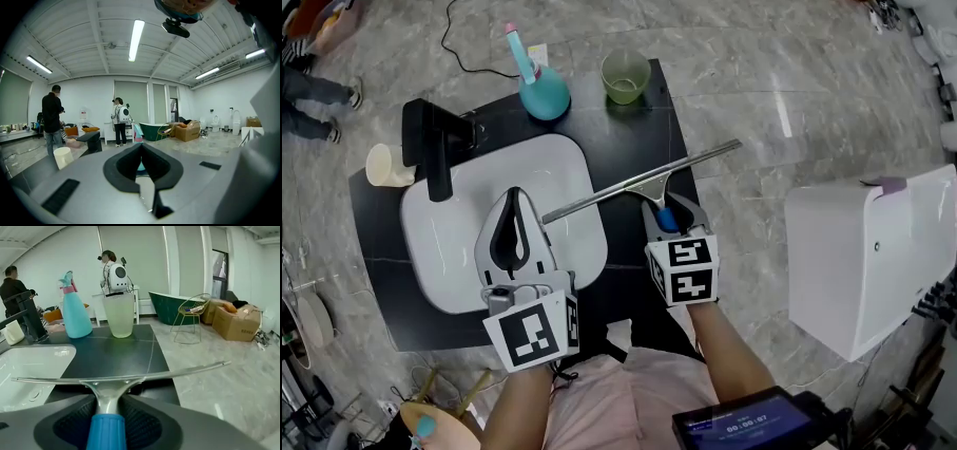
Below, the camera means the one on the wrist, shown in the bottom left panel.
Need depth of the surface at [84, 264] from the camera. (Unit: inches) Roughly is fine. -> approximately 79in
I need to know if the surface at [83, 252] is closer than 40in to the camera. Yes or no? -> no
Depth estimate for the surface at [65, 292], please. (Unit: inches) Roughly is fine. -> approximately 8in
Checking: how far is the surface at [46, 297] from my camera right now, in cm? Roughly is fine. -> approximately 220cm
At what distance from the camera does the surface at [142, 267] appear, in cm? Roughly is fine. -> approximately 227cm
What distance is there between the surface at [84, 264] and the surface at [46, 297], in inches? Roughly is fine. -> approximately 63in
